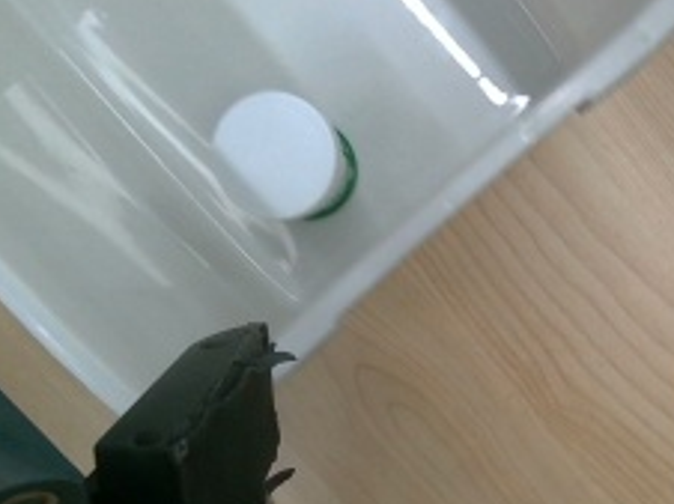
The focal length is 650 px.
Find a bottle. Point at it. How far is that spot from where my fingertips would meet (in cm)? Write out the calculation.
Where the fingertips would meet: pixel (485, 368), depth ≈ 11.2 cm
Bottle: pixel (284, 153), depth ≈ 20.9 cm
Ahead = object depth - fingertip depth = 20.9 - 11.2 = 9.7 cm
Right of the fingertips ≈ -5.7 cm
Down from the fingertips ≈ -6.3 cm
Total distance = √(ahead² + right² + down²) = √(9.7² + (-5.7)² + (-6.3)²) = 12.9 cm
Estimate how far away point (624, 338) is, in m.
0.270
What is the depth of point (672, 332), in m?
0.269
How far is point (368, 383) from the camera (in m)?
0.278
